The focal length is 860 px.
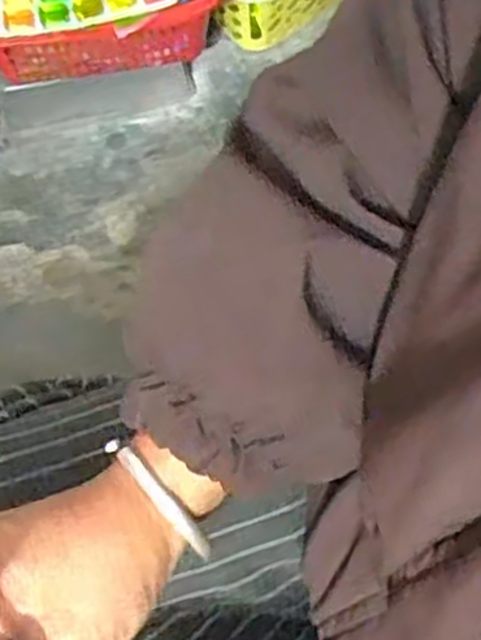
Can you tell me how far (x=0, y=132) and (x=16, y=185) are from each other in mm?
60

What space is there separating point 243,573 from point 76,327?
1.749 ft

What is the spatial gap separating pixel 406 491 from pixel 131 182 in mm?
795

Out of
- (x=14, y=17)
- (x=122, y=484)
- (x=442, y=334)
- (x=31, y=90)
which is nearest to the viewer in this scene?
(x=442, y=334)

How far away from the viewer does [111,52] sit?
869 millimetres

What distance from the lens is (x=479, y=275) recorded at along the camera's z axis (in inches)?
9.25

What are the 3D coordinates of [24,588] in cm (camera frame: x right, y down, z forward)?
(-7.4, 9.2, 31.1)

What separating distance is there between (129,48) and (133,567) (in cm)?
66.5

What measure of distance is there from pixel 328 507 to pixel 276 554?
0.171ft

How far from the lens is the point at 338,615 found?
0.370 metres

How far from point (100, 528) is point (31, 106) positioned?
28.80 inches

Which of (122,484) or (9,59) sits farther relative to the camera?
(9,59)

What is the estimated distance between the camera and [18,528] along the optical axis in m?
0.324

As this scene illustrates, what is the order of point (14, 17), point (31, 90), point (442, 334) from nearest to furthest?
point (442, 334), point (14, 17), point (31, 90)

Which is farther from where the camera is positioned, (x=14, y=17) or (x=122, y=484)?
(x=14, y=17)

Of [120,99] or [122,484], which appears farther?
[120,99]

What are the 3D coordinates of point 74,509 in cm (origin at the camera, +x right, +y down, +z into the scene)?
(-6.1, 7.0, 33.1)

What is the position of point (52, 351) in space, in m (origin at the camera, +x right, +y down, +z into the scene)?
(-0.188, 0.031, 0.895)

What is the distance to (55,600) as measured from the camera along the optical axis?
1.021 feet

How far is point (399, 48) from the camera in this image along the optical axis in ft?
1.042

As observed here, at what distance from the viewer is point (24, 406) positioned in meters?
0.459

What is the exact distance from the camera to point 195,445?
328mm

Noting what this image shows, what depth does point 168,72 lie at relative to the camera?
99.7 centimetres
